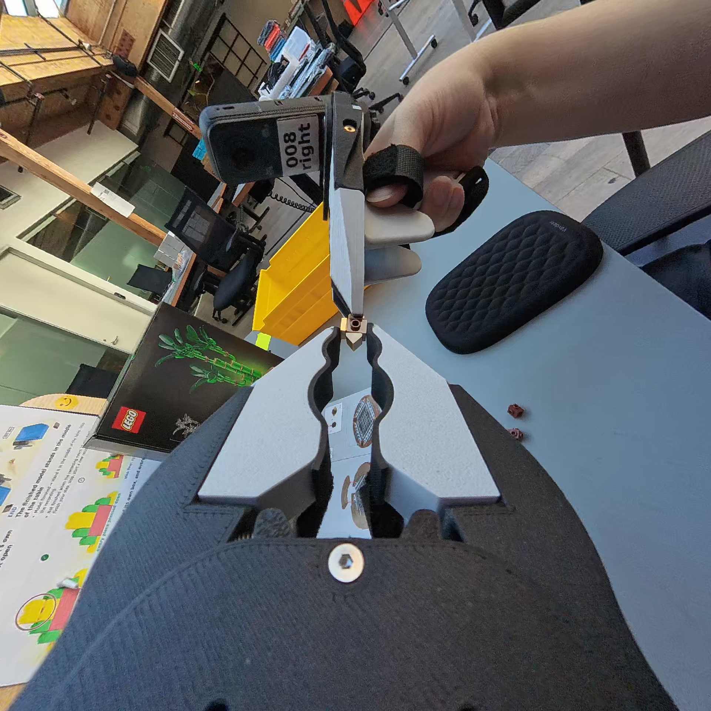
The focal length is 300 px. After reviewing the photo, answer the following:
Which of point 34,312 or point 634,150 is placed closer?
point 634,150

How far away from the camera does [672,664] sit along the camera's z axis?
6.71 inches

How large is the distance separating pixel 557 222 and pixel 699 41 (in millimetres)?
147

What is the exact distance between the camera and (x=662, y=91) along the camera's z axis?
0.200 metres

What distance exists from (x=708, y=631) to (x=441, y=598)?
0.250 m

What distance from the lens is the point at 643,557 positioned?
0.195 metres

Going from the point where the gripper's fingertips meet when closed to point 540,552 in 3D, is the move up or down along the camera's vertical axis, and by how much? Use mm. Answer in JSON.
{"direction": "down", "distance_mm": 51}

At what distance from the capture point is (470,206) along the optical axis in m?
0.208

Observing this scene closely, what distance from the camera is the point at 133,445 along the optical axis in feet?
1.080

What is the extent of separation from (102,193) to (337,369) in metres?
4.947

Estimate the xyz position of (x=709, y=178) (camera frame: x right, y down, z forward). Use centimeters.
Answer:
(36.4, -18.2, 30.6)

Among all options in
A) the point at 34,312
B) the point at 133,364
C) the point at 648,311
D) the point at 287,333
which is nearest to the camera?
the point at 648,311

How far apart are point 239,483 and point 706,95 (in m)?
0.361

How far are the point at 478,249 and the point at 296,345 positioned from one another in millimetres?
402

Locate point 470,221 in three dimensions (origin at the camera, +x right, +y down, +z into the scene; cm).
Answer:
(16.8, -19.7, 43.8)

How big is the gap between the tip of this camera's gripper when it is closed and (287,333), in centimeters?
47.6

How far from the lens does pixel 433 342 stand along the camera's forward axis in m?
0.392

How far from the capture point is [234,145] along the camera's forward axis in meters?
0.202

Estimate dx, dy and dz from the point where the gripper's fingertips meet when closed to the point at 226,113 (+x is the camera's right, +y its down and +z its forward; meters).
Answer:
(-0.082, -0.141, 0.039)

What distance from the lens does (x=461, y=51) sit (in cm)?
18.5

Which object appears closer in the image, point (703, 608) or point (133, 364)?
point (703, 608)

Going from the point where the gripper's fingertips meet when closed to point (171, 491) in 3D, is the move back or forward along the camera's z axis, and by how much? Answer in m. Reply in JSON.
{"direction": "back", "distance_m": 0.087}

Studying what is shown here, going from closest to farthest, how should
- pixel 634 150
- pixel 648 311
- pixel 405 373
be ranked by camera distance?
pixel 405 373 < pixel 648 311 < pixel 634 150

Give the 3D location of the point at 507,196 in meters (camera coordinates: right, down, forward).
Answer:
(0.209, -0.218, 0.409)

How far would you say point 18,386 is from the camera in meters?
3.345

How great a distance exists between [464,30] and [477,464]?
372.2 centimetres

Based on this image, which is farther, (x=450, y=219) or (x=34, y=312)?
(x=34, y=312)
